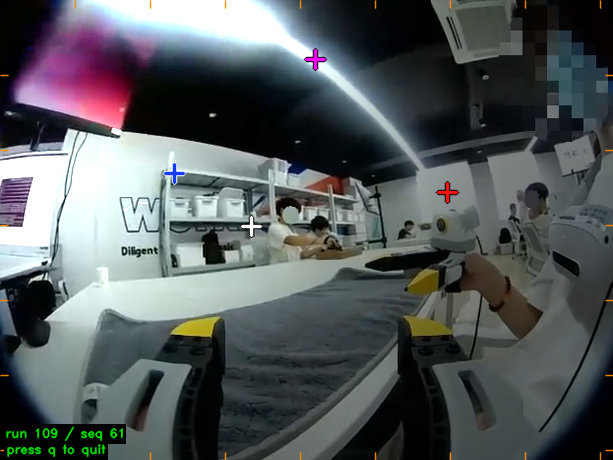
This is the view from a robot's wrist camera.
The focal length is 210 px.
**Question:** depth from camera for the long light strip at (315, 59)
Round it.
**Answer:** Around 5 feet

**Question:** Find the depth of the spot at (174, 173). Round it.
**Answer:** Around 7 feet

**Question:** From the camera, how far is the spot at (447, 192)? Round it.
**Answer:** Around 15 feet

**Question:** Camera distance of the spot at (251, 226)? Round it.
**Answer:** Around 11 feet

